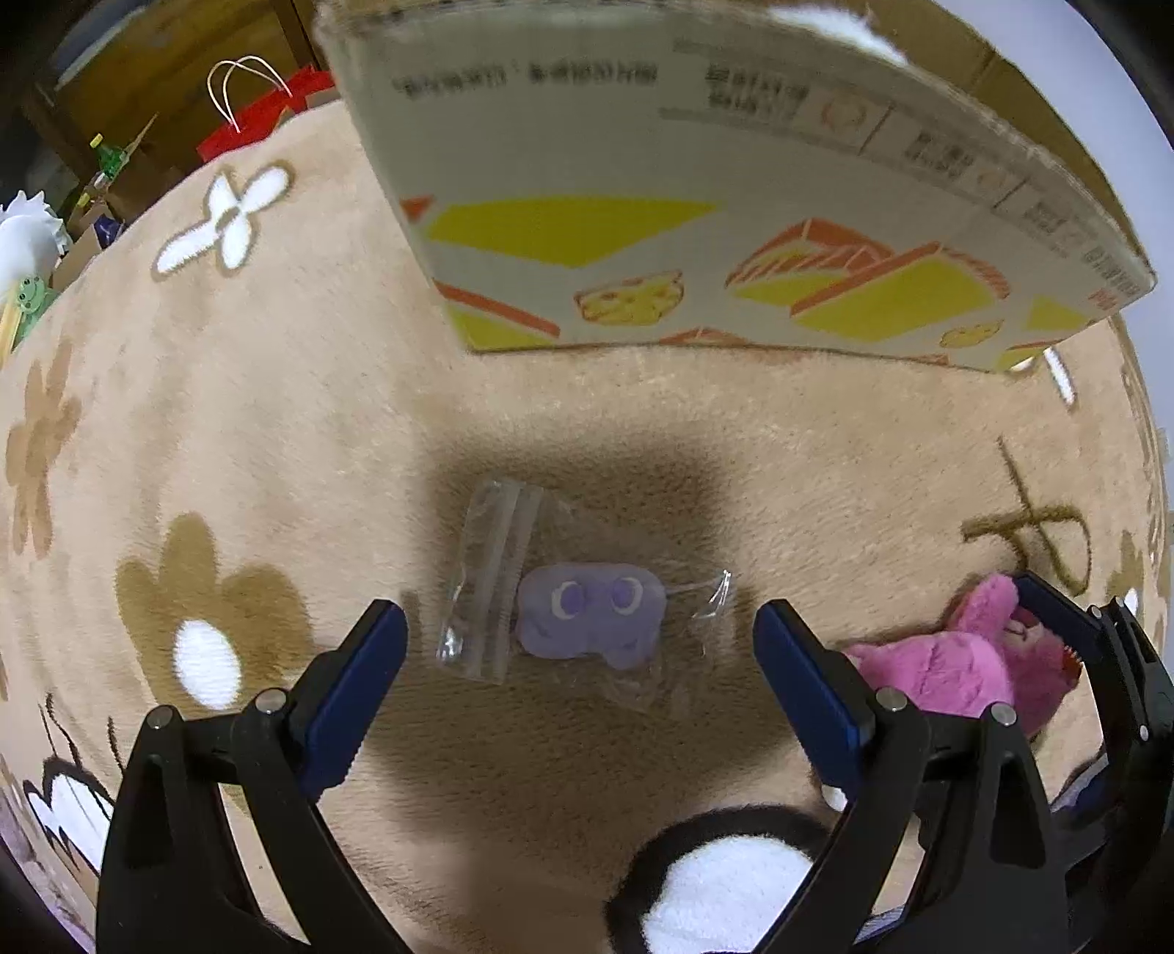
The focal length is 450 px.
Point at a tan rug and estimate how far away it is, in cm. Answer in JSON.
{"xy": [219, 410], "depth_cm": 13.4}
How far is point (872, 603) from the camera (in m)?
0.127
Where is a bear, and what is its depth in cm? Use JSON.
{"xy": [946, 672], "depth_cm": 9.1}
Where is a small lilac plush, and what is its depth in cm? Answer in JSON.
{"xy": [591, 605], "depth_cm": 11.5}
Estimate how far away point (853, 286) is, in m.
0.095
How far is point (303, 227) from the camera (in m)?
0.147
